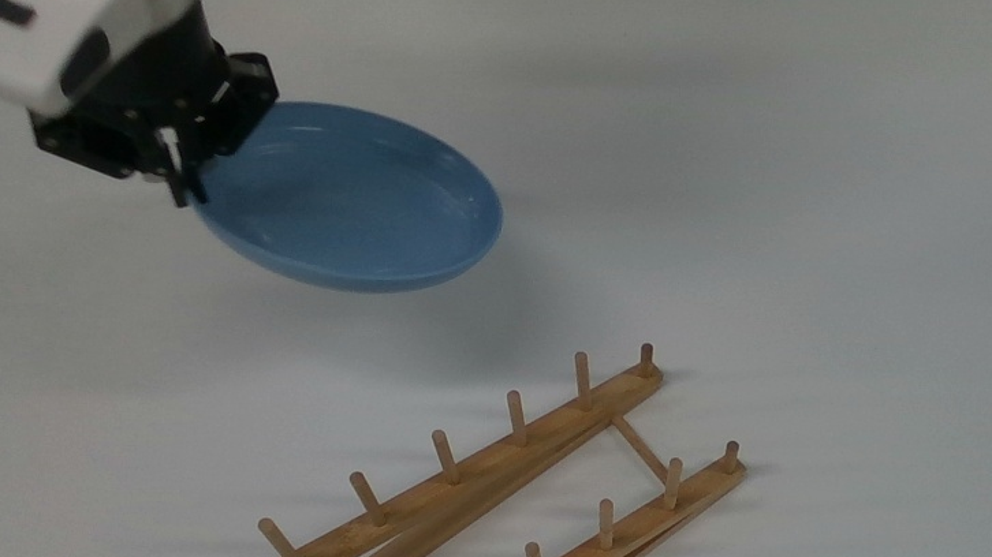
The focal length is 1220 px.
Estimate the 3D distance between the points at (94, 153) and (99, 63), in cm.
13.3
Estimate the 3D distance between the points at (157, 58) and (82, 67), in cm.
5.8
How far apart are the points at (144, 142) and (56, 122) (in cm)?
4.3
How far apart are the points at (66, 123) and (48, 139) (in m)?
0.01
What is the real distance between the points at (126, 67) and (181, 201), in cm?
15.3
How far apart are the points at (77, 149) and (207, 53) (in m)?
0.10
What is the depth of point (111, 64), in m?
0.57
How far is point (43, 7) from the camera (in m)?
0.52
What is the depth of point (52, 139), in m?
0.64
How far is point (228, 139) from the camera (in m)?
0.69
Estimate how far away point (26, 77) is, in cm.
51.2
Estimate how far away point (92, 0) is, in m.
0.52
